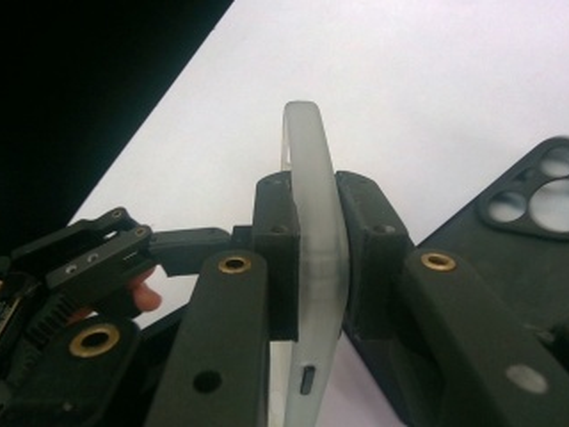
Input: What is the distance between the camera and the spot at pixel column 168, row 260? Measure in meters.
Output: 0.178
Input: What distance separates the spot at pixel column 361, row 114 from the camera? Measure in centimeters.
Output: 30.4
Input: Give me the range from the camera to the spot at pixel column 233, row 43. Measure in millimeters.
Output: 462
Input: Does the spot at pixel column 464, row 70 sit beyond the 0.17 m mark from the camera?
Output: yes
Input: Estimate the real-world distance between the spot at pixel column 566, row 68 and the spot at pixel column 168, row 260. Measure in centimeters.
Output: 25.6
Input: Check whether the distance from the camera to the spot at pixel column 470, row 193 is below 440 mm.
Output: yes
